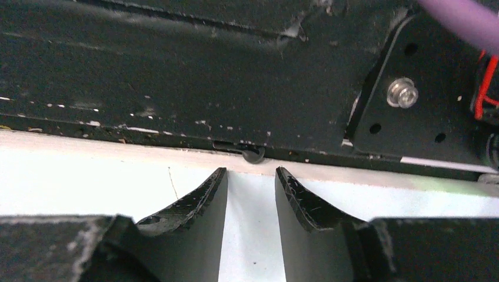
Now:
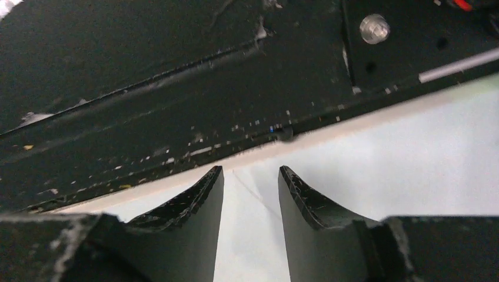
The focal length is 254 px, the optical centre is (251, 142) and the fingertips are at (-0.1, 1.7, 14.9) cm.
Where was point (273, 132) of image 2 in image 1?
[242, 148]
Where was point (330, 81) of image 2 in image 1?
[328, 121]
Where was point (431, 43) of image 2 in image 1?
[433, 132]
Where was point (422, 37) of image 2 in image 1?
[430, 123]
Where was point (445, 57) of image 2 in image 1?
[435, 152]
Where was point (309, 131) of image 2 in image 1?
[273, 159]
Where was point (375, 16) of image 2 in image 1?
[409, 81]
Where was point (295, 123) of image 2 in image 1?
[269, 148]
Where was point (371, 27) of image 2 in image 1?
[402, 90]
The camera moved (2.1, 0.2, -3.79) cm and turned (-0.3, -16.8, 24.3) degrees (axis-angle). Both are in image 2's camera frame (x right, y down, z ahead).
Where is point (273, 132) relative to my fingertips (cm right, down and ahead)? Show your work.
Match in image 1: (242, 148)
Lens distortion: small
With the camera's turn undone = (242, 148) rotated by (0.3, 16.8, -24.3) degrees = (319, 134)
Disparity in x = 319 − 273 = 46 px
Pixels from centre = 319 − 251 = 68 px
Depth = (focal length × move right − pixels from centre × move ahead) / disparity = (254 × 2.1 − 68 × (-3.79)) / 46 = (533.4 − (-257.72)) / 46 = 791.12 / 46 = 17.2 cm
Right of the camera = (x − centre x) × depth / focal length = (273 − 251) × 17.2 / 254 = 1.5 cm
Down from the camera = (y − centre y) × depth / focal length = (132 − 142) × 17.2 / 254 = -0.7 cm
Offset = (right, down, depth) − fingertips = (1.5, -0.7, 17.2) − (-0.1, 1.7, 14.9) = (1.6, -2.4, 2.3) cm
If I closed now, would that point be between the fingertips? no
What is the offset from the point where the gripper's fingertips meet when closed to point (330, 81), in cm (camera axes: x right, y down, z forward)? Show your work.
Match in image 1: (328, 121)
Lens distortion: small
With the camera's turn undone = (328, 121) rotated by (0.3, 16.8, -24.3) degrees = (399, 66)
Disparity in x = 399 − 330 = 69 px
Pixels from centre = 399 − 251 = 148 px
Depth = (focal length × move right − pixels from centre × move ahead) / disparity = (254 × 2.1 − 148 × (-3.79)) / 69 = (533.4 − (-560.92)) / 69 = 1094.32 / 69 = 15.9 cm
Right of the camera = (x − centre x) × depth / focal length = (330 − 251) × 15.9 / 254 = 4.9 cm
Down from the camera = (y − centre y) × depth / focal length = (81 − 142) × 15.9 / 254 = -3.8 cm
Offset = (right, down, depth) − fingertips = (4.9, -3.8, 15.9) − (-0.1, 1.7, 14.9) = (5.0, -5.5, 1.0) cm
If I closed now, would that point be between the fingertips? no
